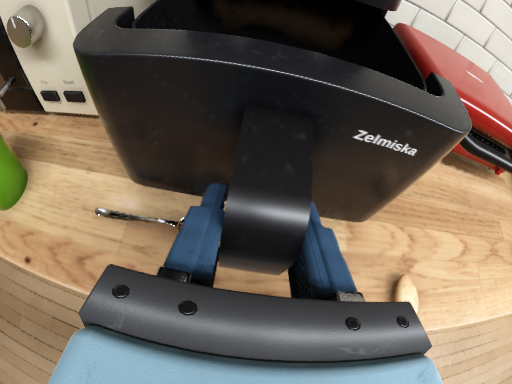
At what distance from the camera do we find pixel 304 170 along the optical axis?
116 millimetres

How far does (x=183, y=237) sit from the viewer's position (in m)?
0.095

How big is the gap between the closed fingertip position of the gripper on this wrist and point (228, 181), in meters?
0.054

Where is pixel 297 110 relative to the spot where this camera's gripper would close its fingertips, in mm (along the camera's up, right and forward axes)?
(54, 20, -26)

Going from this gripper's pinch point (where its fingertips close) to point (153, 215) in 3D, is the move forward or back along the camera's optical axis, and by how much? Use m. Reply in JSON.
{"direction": "forward", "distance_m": 0.087}

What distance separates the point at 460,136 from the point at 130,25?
9.15 inches

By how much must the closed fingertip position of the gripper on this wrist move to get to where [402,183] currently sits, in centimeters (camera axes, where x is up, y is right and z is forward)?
(1.8, 10.8, 1.7)

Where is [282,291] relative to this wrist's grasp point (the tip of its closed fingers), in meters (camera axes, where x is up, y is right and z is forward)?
(-0.080, 0.023, 0.070)

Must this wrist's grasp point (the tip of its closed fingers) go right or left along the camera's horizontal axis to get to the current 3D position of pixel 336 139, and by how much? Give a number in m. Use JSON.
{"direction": "right", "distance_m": 0.045}

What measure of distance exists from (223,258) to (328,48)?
1.094 ft

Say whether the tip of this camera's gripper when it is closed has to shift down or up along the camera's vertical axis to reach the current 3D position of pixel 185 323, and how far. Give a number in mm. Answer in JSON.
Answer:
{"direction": "down", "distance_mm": 18}

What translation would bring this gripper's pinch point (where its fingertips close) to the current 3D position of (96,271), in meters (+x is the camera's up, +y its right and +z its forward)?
(-0.064, -0.153, 0.050)

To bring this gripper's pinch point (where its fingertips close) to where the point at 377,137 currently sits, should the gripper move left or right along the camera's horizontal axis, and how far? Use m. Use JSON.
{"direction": "right", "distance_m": 0.069}

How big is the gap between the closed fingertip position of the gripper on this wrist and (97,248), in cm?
17.3

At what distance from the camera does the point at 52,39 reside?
167 mm

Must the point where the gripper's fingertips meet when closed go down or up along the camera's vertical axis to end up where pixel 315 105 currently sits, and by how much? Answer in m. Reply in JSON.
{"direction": "up", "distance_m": 0.055}

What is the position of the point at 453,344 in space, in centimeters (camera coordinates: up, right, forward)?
(-91.4, 118.3, 101.7)

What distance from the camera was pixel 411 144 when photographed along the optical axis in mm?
133

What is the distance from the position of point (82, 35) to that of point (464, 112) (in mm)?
253

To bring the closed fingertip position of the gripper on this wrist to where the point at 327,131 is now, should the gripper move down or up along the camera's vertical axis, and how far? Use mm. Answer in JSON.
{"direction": "up", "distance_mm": 46}
